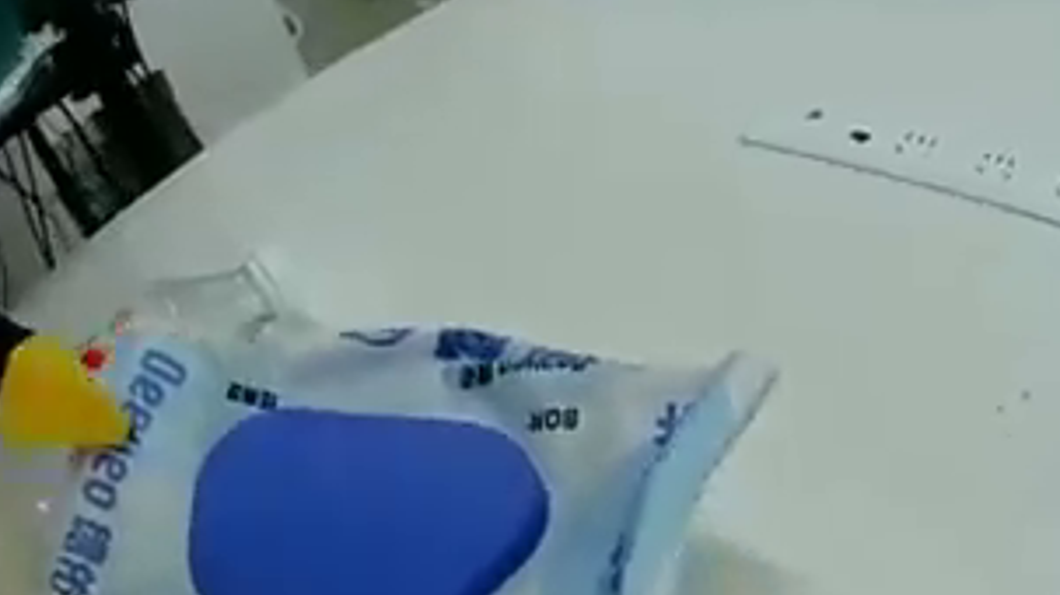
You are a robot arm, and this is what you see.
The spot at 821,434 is 0 mm above the work surface.
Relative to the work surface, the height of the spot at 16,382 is 106 mm.
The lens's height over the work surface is 190 mm.
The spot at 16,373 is 107 mm above the work surface.
